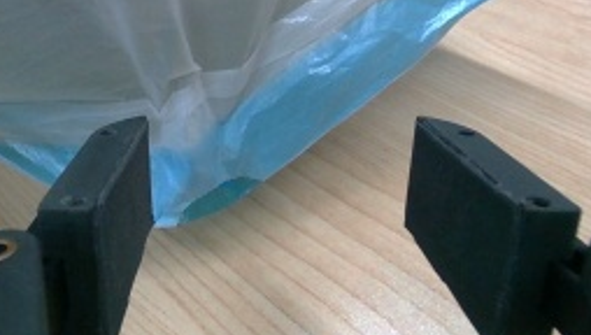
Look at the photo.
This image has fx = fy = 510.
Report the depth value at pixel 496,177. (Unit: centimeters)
The depth is 8.0 centimeters.
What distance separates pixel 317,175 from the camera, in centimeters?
Somewhere near 19.4 centimeters.
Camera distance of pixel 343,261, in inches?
Somewhere near 6.7 inches.
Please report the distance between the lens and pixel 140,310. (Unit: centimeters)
16.3 centimeters.
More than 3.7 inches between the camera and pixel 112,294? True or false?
False
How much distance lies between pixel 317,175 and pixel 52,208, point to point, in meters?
roughly 0.135 meters
